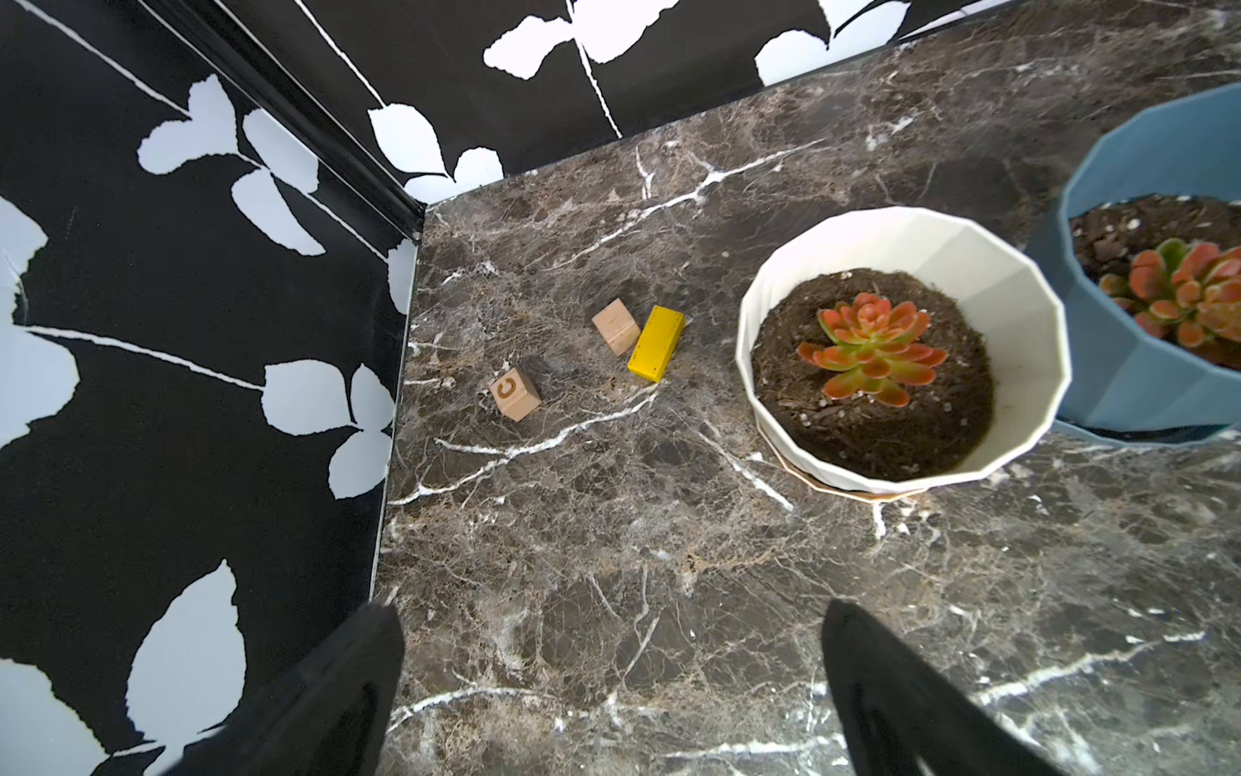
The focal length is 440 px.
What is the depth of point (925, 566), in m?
0.273
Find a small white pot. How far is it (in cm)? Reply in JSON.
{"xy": [928, 244], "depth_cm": 23.2}
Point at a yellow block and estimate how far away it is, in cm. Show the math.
Position in the image: (661, 332)
Edges: (642, 377), (671, 310)
Span in pixels = √((671 − 642)² + (377 − 310)²) = 73 px
Actual span ≈ 6.0 cm
Distance = focal length × actual span ÷ span in pixels = 440 × 6.0 ÷ 73 = 36.2 cm
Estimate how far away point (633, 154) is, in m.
0.470
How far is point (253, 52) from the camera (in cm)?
39.9
